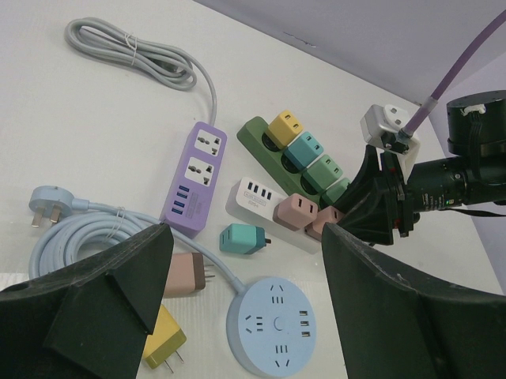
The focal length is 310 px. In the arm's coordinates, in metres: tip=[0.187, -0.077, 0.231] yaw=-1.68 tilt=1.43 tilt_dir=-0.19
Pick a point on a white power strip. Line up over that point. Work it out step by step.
White power strip: pixel (251, 201)
Where the gripper would land: (146, 301)
Gap right in the picture: about 0.107 m
Gap up in the picture: about 0.135 m
Picture right, in the arm's axes = (cos(yaw), sin(yaw)) = (cos(-1.68), sin(-1.68)) = (-0.109, -0.994)
Picture up, in the arm's axes = (-sin(yaw), cos(yaw)) = (0.994, -0.109)
Move = gap right * picture right + gap up * picture up = 0.107 * (-0.109, -0.994) + 0.135 * (0.994, -0.109) = (0.123, -0.121) m
New position = tip + move = (0.187, -0.077) + (0.123, -0.121) = (0.310, -0.198) m
Length of the move = sqrt(0.123^2 + (-0.121)^2) = 0.173 m
Already lined up (within 0.02 m)? 0.173 >= 0.02, so no
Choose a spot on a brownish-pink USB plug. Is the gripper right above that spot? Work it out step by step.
Brownish-pink USB plug: pixel (296, 212)
Where the gripper would land: (146, 301)
Gap right in the picture: about 0.155 m
Gap up in the picture: about 0.118 m
Picture right, in the arm's axes = (cos(yaw), sin(yaw)) = (cos(-1.68), sin(-1.68)) = (-0.109, -0.994)
Picture up, in the arm's axes = (-sin(yaw), cos(yaw)) = (0.994, -0.109)
Move = gap right * picture right + gap up * picture up = 0.155 * (-0.109, -0.994) + 0.118 * (0.994, -0.109) = (0.100, -0.167) m
New position = tip + move = (0.187, -0.077) + (0.100, -0.167) = (0.287, -0.244) m
Length of the move = sqrt(0.100^2 + (-0.167)^2) = 0.195 m
Lined up (within 0.02 m)? 0.195 >= 0.02, so no
